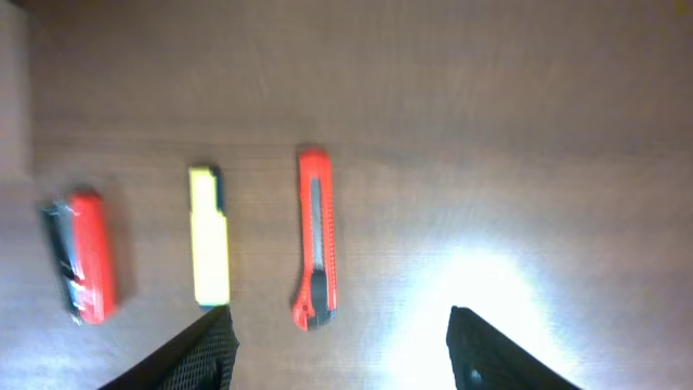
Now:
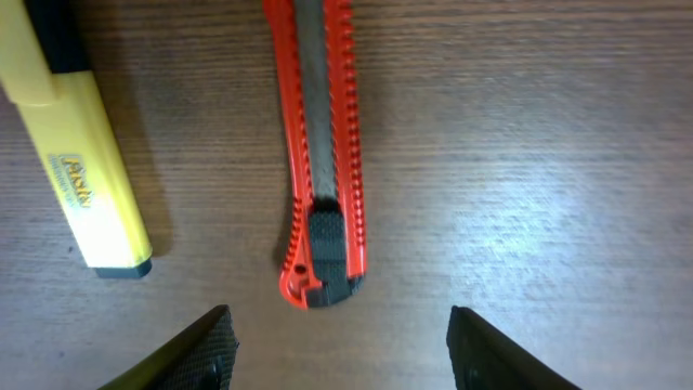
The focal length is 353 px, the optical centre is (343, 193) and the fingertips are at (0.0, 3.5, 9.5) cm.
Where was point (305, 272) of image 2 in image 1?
[307, 309]
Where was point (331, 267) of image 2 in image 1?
[320, 303]
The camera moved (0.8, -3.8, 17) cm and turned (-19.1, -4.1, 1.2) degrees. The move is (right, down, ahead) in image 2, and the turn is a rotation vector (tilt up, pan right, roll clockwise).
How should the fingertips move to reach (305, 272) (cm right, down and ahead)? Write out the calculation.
Same point in image 1: (307, 309)
Lens distortion: small
Without the rotation = (307, 309) rotated by (19.1, 4.1, -1.2) degrees = (335, 188)
Parallax in y = 188 − 272 = -84 px
Pixels from centre = 188 − 193 = -5 px
Depth = (focal length × move down − pixels from centre × move ahead) / parallax = (353 × (-3.8) − (-5) × 17) / (-84) = (-1341.4 − (-85)) / (-84) = -1256.4 / (-84) = 15.0 cm
Right of the camera = (x − centre x) × depth / focal length = (305 − 343) × 15.0 / 353 = -1.6 cm
Down from the camera = (y − centre y) × depth / focal length = (272 − 193) × 15.0 / 353 = 3.4 cm
Offset = (right, down, depth) − fingertips = (-1.6, 3.4, 15.0) − (0.0, 3.5, 9.5) = (-1.6, -0.1, 5.5) cm
Between the fingers? no
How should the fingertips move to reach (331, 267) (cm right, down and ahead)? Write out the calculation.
Same point in image 1: (320, 303)
Lens distortion: small
Without the rotation = (320, 303) rotated by (19.1, 4.1, -1.2) degrees = (347, 182)
Parallax in y = 182 − 267 = -85 px
Pixels from centre = 182 − 193 = -11 px
Depth = (focal length × move down − pixels from centre × move ahead) / parallax = (353 × (-3.8) − (-11) × 17) / (-85) = (-1341.4 − (-187)) / (-85) = -1154.4 / (-85) = 13.6 cm
Right of the camera = (x − centre x) × depth / focal length = (331 − 343) × 13.6 / 353 = -0.5 cm
Down from the camera = (y − centre y) × depth / focal length = (267 − 193) × 13.6 / 353 = 2.9 cm
Offset = (right, down, depth) − fingertips = (-0.5, 2.9, 13.6) − (0.0, 3.5, 9.5) = (-0.5, -0.6, 4.1) cm
Between the fingers? no
